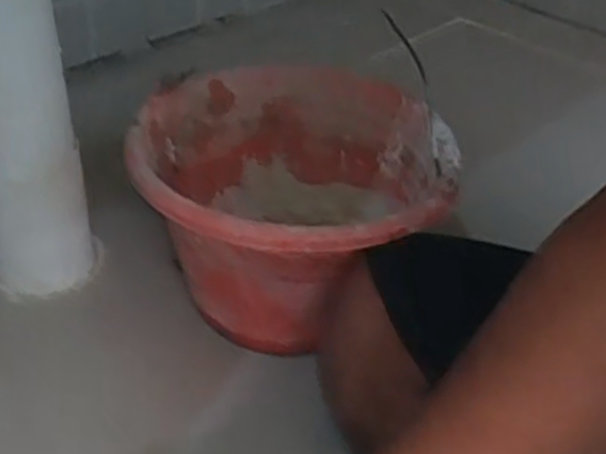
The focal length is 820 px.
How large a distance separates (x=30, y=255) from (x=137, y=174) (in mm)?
163

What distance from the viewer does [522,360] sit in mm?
359

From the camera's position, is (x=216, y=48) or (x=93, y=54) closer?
(x=93, y=54)

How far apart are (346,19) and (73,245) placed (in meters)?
0.680

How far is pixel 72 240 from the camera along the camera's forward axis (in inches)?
27.22

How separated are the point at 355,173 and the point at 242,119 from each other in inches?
4.33

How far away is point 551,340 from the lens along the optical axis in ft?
1.171

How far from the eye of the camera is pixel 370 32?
3.877ft

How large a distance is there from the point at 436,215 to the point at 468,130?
1.319 ft

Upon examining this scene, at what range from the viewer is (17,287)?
2.248 feet

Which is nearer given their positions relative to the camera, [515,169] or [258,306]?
[258,306]

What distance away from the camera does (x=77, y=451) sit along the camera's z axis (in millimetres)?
611

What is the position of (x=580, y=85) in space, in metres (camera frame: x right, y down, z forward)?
(0.340, -0.173, 1.013)

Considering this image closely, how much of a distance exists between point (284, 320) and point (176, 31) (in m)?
0.590

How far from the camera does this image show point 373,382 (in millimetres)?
482

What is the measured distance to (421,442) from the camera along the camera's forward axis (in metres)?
0.365

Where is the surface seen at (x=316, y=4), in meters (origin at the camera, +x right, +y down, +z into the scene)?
(0.020, -0.340, 1.254)

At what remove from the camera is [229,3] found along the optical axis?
3.723 ft

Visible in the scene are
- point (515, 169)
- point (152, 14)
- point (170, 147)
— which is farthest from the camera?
point (152, 14)

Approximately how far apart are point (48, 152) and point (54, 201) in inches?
1.84

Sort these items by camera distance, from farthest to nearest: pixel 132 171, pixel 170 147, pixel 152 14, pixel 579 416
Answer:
pixel 152 14
pixel 170 147
pixel 132 171
pixel 579 416

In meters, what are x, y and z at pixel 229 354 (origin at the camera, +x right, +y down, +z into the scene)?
(-0.059, 0.102, 0.655)

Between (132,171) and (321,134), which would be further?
(321,134)
